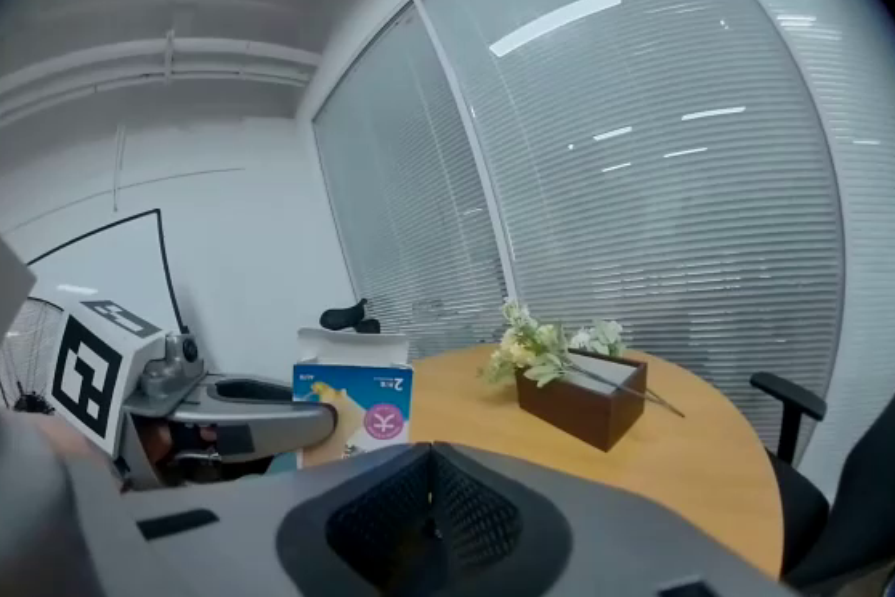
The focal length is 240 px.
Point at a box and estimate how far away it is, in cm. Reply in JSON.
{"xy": [363, 374], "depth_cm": 16.6}
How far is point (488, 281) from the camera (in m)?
0.904
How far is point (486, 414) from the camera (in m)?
0.468
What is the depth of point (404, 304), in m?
1.271
